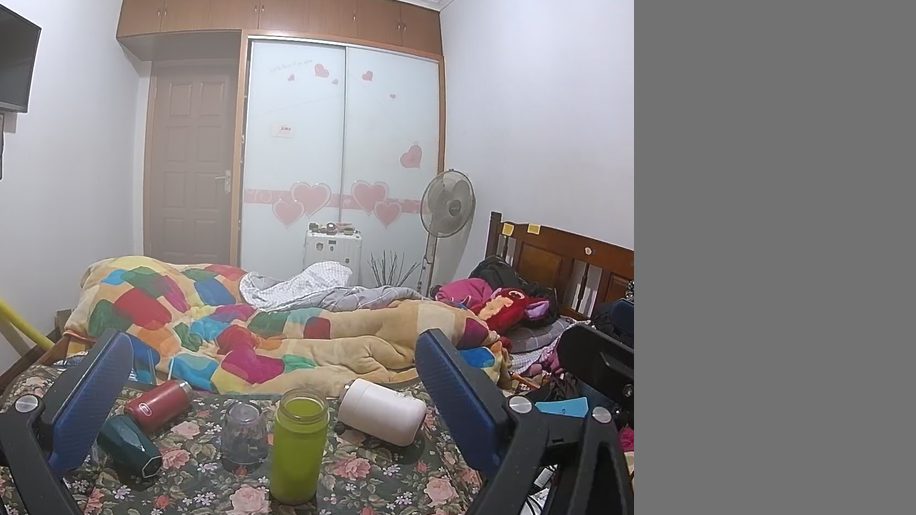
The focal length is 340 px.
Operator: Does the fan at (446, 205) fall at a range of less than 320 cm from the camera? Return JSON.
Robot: {"answer": true}
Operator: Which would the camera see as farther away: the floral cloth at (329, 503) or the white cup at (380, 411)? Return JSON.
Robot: {"answer": "white cup"}
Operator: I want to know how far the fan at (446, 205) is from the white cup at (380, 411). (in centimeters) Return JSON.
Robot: {"answer_cm": 170.6}
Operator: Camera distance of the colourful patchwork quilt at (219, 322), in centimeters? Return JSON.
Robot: {"answer_cm": 103.9}
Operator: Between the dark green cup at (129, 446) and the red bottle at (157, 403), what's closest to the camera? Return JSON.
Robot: {"answer": "dark green cup"}
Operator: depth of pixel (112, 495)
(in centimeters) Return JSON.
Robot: {"answer_cm": 31.6}
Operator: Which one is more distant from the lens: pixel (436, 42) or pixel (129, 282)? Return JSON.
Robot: {"answer": "pixel (436, 42)"}
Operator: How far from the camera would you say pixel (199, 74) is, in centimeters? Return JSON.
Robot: {"answer_cm": 255.2}
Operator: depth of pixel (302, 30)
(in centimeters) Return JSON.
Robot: {"answer_cm": 203.5}
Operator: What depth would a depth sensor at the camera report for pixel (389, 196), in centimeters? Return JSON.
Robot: {"answer_cm": 242.8}
